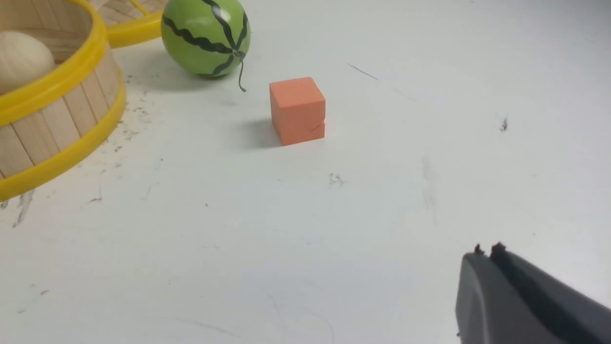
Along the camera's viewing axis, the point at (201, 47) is 14in out.
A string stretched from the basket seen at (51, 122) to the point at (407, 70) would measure 11in.
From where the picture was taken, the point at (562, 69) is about 15in away.
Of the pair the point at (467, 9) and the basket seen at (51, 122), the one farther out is the point at (467, 9).
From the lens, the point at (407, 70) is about 15in away.
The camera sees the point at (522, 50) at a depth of 16in.
